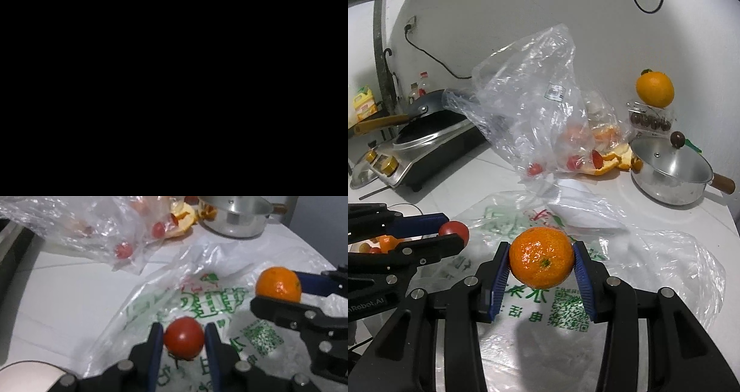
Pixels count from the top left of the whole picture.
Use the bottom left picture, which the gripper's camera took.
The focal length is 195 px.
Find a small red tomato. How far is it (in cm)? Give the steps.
Position in the image: (184, 337)
Opposite edges: (169, 324), (200, 353)
Apparent size = sqrt((200 - 169)^2 + (353 - 324)^2) = 42 px
Physical size: about 2.7 cm
Depth = focal length * physical size / apparent size = 195 * 2.7 / 42 = 12.5 cm
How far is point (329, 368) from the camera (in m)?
0.07
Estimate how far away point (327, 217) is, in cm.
44.2
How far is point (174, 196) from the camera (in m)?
0.41
